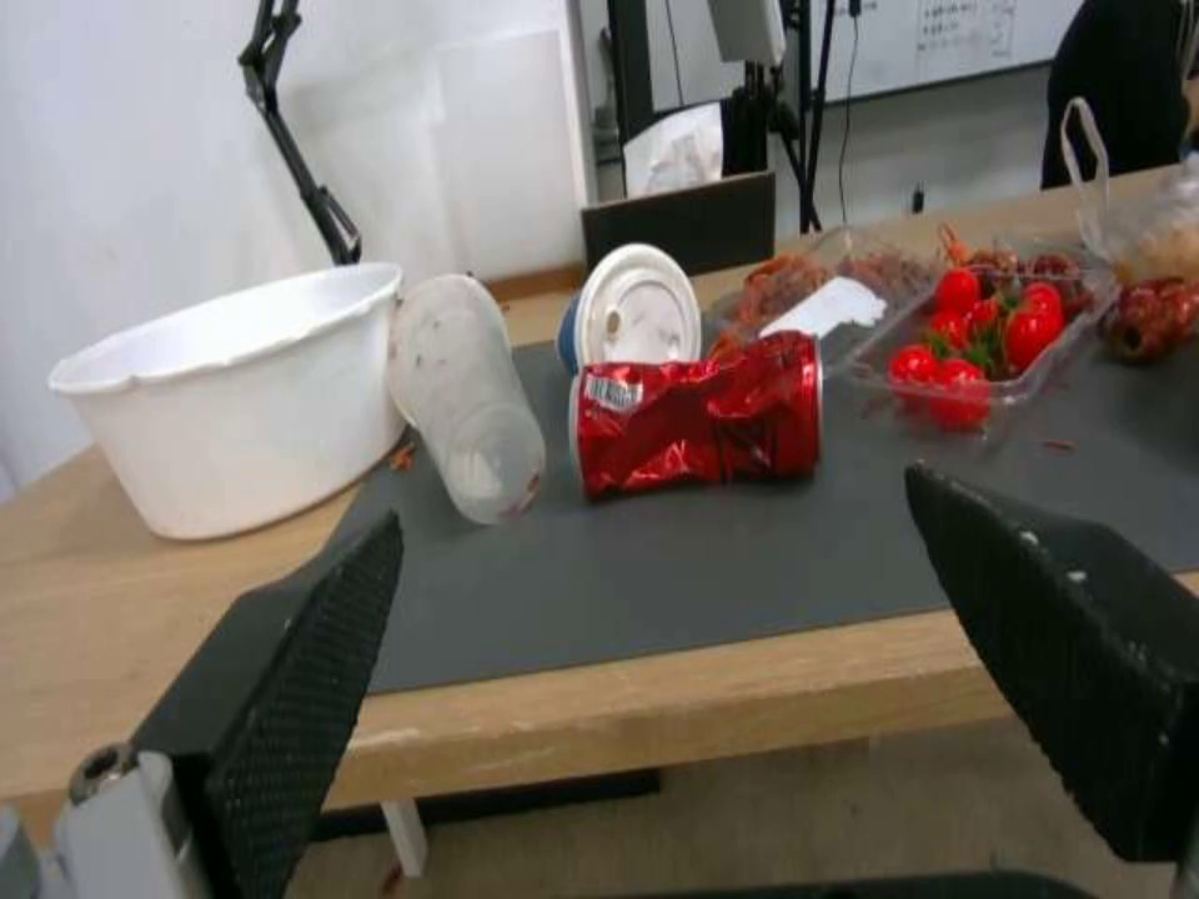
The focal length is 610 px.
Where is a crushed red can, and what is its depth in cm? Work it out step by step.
Pixel: (731, 416)
Endpoints: (570, 427), (821, 401)
Size in the image = √((821 - 570)² + (427 - 401)²) = 252 px
Real size ≈ 12.9 cm
Depth = focal length · real size / size in the image = 610 · 12.9 / 252 = 31.2 cm
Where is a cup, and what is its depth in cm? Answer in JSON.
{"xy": [456, 388], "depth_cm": 34.7}
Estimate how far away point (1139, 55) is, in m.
1.561
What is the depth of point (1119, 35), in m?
1.568
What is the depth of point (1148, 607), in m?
0.072
